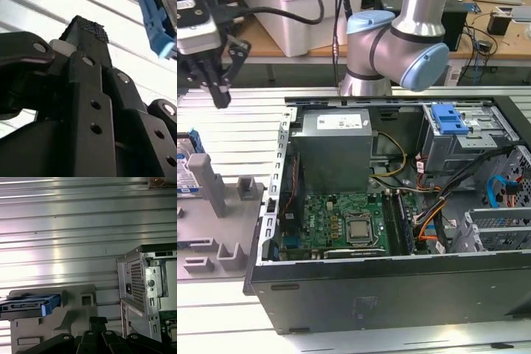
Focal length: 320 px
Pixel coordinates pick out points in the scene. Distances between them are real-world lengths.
A straight line from the point at (6,170) to the point at (141,121) would be 1.9 in long.
The z-distance from the camera to the point at (6,170) is 2.9 in.
Of the two, the point at (43,137) and the point at (29,6), the farther is the point at (29,6).
Relative to the camera, the point at (141,121) sits at a depth of 4.1 in.
In this photo, of the point at (65,55) and the point at (137,134), the one closer to the camera is the point at (137,134).
The image puts the point at (10,113) at a depth of 4.4 in.
